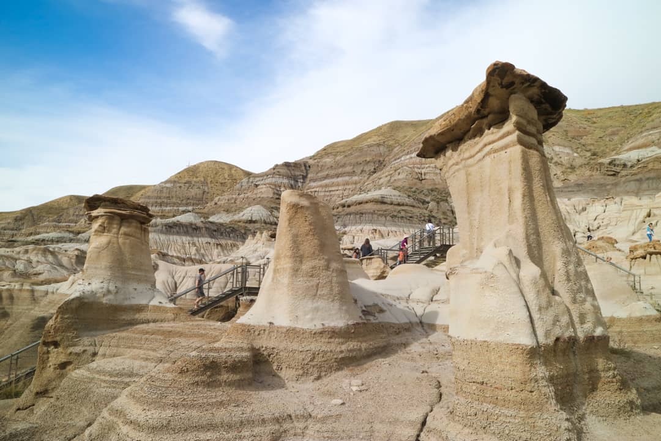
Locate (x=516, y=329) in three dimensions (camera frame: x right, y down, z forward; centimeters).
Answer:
(181, 106, 409)

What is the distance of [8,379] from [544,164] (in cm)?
1364

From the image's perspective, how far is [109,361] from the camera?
305 inches

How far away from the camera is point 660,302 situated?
11281mm

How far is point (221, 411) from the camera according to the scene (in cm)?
483

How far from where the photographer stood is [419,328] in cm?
863

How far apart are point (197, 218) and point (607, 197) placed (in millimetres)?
43052

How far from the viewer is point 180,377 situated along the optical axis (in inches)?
200

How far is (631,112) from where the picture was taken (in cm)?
5484

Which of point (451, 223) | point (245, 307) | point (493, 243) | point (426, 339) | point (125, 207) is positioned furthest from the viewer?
point (451, 223)

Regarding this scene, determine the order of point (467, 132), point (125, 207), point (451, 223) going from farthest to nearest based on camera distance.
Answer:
point (451, 223), point (125, 207), point (467, 132)

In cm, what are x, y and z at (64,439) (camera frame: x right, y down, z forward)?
(-377, 310, 598)

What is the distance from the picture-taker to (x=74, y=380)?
23.9ft

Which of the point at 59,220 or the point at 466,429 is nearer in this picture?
the point at 466,429

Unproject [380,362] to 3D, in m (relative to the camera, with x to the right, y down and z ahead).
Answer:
(0.78, 2.23, 6.60)

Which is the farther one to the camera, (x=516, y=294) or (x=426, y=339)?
(x=426, y=339)

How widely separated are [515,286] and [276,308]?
12.0 ft

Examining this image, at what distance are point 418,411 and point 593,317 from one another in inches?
87.2

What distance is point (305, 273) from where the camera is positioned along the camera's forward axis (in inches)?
268

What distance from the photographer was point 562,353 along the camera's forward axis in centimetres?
425

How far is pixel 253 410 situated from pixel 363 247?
1152 centimetres

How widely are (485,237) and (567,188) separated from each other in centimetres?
3389
